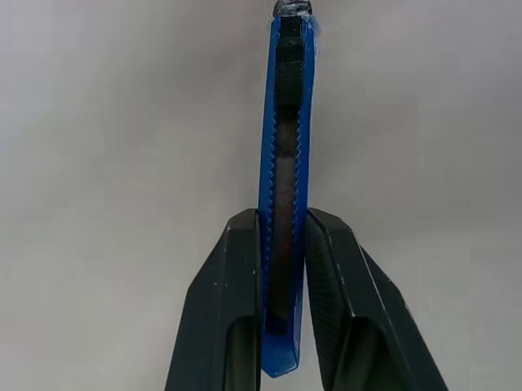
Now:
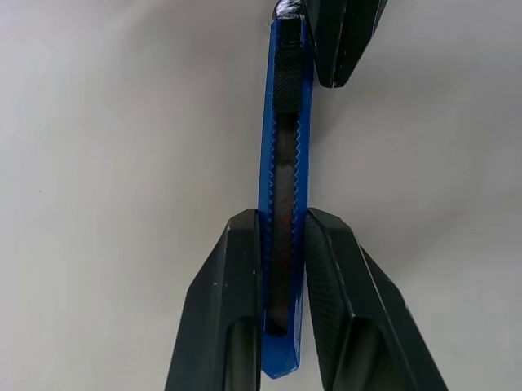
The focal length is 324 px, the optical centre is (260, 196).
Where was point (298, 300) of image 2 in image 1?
on the gripper
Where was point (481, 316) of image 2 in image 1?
[500, 337]
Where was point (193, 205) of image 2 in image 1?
[232, 197]
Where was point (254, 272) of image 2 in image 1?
on the gripper
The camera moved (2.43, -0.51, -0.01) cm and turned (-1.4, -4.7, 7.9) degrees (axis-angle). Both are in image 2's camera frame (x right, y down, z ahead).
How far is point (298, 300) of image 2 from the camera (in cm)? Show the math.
Match in image 1: it moves with the camera, so can't triangulate
Depth ~ 9.3 cm
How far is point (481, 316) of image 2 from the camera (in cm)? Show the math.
Match in image 1: (500, 337)
Lens distortion: small
Without the rotation = (500, 337) rotated by (1.4, 4.7, -7.9) degrees = (559, 299)
Shift in x = 559 - 481 = 78 px
Pixels from centre = 559 - 260 = 299 px
Depth = (focal length * move right - pixels from centre * move ahead) / shift = (324 * 2.43 - 299 * (-0.01)) / 78 = (787.32 - (-2.99)) / 78 = 790.31 / 78 = 10.1 cm
